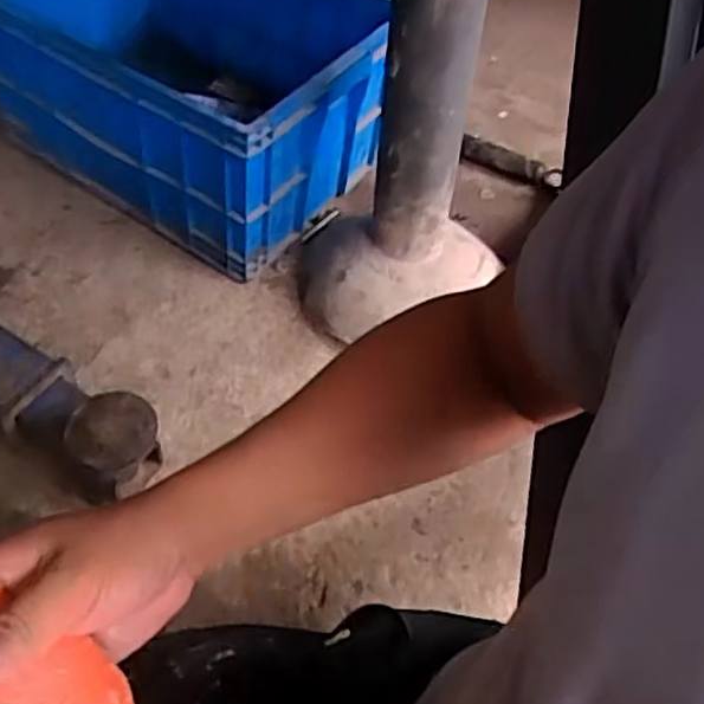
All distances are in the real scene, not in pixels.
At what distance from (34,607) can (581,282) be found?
0.891 feet

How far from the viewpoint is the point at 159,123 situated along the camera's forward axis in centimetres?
102.0

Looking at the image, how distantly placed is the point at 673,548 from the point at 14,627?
0.860 feet

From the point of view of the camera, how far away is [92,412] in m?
0.897

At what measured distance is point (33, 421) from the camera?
36.42 inches

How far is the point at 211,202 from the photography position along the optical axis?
3.547 feet

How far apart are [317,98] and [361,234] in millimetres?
195

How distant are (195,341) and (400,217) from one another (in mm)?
332

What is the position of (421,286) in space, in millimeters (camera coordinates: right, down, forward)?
(96, -92, 1105)

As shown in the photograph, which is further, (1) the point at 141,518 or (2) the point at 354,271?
(2) the point at 354,271

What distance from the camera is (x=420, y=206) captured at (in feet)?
3.375

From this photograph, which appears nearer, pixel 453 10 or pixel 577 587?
pixel 577 587

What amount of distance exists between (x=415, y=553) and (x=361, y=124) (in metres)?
0.661

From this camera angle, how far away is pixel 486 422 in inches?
18.37

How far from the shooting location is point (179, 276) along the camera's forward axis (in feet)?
3.839

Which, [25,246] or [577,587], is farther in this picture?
[25,246]

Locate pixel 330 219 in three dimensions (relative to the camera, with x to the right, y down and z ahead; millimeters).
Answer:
(-35, -213, 1253)

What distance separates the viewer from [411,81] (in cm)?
88.2

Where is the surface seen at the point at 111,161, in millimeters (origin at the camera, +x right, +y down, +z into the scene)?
(-362, -287, 1150)

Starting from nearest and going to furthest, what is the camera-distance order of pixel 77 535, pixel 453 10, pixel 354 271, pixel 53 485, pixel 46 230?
pixel 77 535
pixel 453 10
pixel 53 485
pixel 354 271
pixel 46 230

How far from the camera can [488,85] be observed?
1514 millimetres

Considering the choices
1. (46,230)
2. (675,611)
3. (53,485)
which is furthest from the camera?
(46,230)

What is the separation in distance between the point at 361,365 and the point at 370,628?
0.225 m
